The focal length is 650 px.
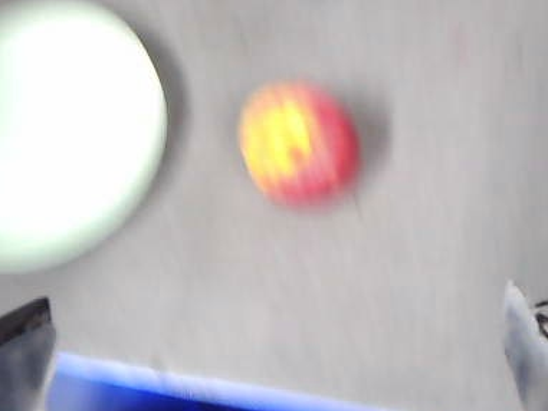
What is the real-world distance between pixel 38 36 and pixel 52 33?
0.01m

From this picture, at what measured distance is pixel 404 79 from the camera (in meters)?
0.44

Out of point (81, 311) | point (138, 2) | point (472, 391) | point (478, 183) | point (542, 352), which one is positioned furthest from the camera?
point (138, 2)

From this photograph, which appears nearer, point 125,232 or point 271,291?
point 271,291

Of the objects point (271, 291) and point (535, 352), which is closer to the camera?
point (535, 352)

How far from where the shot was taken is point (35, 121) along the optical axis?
1.610 ft

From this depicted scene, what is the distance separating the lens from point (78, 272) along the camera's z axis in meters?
0.45

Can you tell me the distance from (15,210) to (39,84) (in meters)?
0.10

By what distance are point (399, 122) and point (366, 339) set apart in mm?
144

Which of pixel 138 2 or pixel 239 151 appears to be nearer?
pixel 239 151

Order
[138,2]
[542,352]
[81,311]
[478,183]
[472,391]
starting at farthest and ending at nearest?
1. [138,2]
2. [81,311]
3. [478,183]
4. [472,391]
5. [542,352]

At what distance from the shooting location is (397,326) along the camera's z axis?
390mm

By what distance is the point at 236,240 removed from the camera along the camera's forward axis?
429mm

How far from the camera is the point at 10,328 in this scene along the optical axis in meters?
0.11

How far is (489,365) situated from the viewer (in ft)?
1.22

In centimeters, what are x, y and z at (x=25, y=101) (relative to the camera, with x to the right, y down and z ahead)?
(-18.9, -8.0, 49.7)

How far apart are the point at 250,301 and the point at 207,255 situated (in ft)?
0.14

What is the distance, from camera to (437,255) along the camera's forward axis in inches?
15.64

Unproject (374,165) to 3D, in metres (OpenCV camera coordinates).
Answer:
(0.066, -0.026, 0.423)

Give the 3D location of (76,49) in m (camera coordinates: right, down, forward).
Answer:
(-0.151, -0.120, 0.500)

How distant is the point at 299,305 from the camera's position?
1.337 feet

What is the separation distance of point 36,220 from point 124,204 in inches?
2.73

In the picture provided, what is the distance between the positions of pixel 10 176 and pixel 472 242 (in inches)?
12.88
